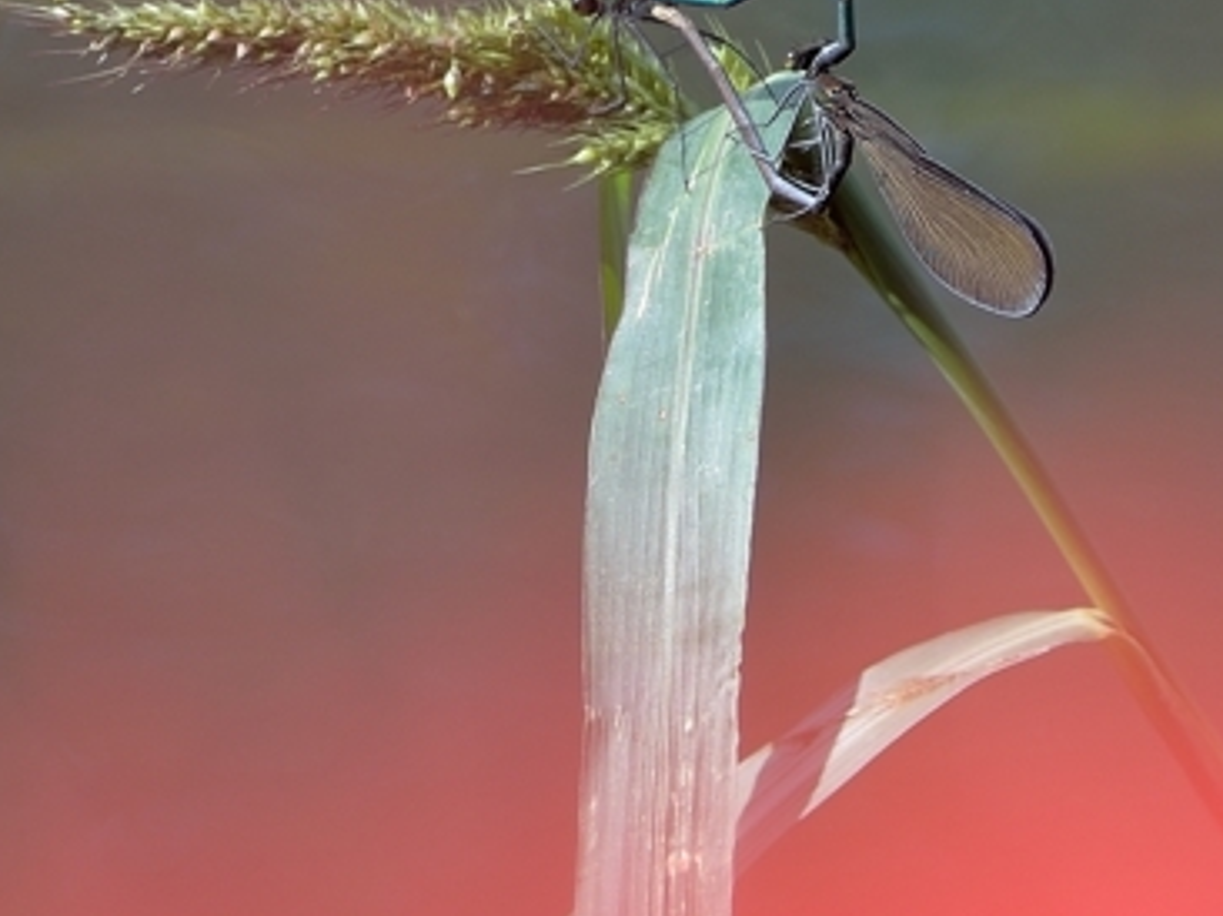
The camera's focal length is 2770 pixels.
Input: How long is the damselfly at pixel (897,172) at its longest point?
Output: Approx. 5.5 centimeters.
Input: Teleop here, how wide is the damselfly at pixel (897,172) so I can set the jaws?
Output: Approx. 1.5 centimeters.
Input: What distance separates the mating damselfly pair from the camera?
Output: Approx. 29.8 centimeters.
